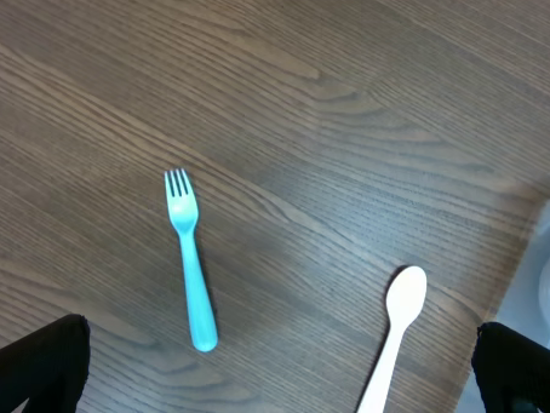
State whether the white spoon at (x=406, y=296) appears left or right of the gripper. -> right
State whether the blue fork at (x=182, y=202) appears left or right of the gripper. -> left
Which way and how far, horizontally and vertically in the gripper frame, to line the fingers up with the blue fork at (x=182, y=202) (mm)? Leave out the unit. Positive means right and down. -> [-89, 85]
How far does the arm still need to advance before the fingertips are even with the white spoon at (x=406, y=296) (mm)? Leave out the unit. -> 202
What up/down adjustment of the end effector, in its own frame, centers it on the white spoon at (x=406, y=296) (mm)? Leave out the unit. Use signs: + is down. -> 160
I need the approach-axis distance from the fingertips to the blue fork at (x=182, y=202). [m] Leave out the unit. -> 0.235
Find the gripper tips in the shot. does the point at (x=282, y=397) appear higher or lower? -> lower
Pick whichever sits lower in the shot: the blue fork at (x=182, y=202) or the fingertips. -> the fingertips
